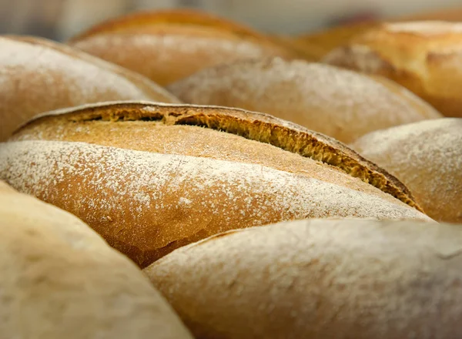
From where this photo was taken, how far away is the crusty bread loaf @ 307,95?
58.9 cm
